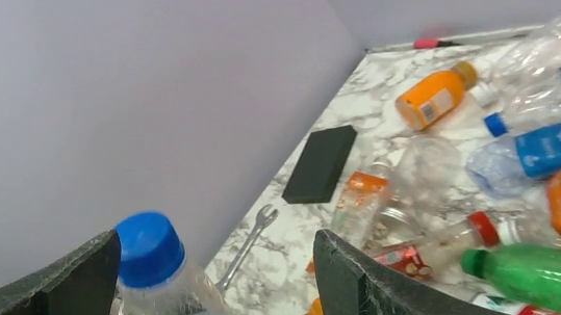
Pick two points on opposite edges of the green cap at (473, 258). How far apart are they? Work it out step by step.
Actual span ≈ 2.8 cm
Endpoints: (471, 273), (476, 249)
Apparent span = √((476 - 471)² + (273 - 249)²) = 25 px
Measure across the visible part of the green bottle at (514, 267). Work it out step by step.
Actual span ≈ 5.4 cm
Endpoints: (508, 297), (519, 244)
Apparent span = √((519 - 508)² + (297 - 244)²) = 54 px
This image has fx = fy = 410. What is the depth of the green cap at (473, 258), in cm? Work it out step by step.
Depth = focal length · actual span / apparent span = 410 · 2.8 / 25 = 45.9 cm
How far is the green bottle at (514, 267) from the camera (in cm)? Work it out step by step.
Depth = focal length · actual span / apparent span = 410 · 5.4 / 54 = 41.0 cm
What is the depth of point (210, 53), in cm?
80.7
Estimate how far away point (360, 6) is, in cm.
84.9
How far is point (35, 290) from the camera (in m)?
0.091
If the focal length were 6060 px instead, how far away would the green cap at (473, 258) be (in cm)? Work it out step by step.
Depth = focal length · actual span / apparent span = 6060 · 2.8 / 25 = 678.7 cm
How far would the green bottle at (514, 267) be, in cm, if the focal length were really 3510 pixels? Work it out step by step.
Depth = focal length · actual span / apparent span = 3510 · 5.4 / 54 = 351.0 cm
